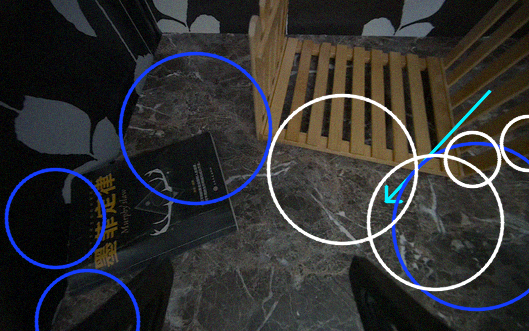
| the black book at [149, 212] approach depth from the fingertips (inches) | 5 |
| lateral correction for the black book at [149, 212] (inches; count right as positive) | -6 |
